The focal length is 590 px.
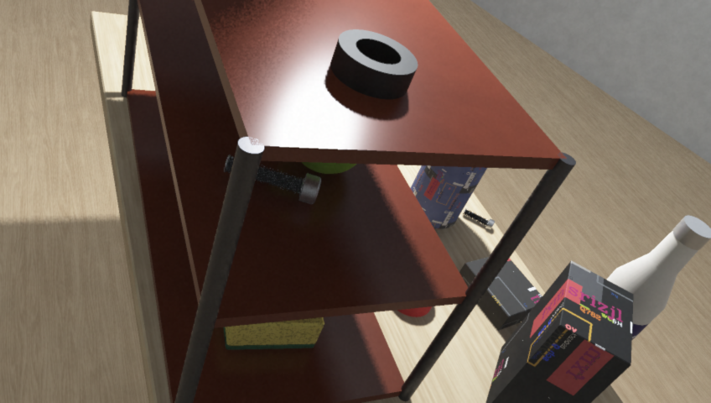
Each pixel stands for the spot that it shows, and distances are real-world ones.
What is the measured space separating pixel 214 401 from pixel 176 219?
22.5 cm

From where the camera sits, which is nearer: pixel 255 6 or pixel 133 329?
pixel 255 6

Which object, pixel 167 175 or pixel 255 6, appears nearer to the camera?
pixel 255 6

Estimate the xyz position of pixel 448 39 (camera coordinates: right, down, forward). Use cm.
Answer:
(7.9, -13.6, 50.1)

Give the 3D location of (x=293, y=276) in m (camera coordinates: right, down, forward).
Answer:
(-0.048, 0.057, 0.452)

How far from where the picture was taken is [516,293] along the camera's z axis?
72.6 centimetres

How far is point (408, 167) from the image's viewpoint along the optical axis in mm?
908

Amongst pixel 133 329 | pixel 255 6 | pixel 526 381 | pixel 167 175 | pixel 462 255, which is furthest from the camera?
pixel 133 329

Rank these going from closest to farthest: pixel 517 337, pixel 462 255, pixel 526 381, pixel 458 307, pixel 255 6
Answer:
1. pixel 255 6
2. pixel 458 307
3. pixel 526 381
4. pixel 517 337
5. pixel 462 255

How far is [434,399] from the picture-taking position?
0.608m

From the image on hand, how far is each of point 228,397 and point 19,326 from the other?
89.8 cm

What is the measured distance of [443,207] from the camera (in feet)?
2.574

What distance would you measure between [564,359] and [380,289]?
0.643ft

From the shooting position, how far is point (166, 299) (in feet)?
1.907

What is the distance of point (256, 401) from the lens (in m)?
0.532

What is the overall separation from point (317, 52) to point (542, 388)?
38.0cm

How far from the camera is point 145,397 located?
3.893 feet

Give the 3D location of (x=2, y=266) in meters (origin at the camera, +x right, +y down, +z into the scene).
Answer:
(-0.774, 0.142, 1.300)

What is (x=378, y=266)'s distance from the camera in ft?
1.609

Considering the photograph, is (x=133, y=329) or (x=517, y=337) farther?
(x=133, y=329)

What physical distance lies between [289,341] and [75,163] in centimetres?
125.9

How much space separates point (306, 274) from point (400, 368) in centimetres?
21.9

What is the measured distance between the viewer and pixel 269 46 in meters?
0.392
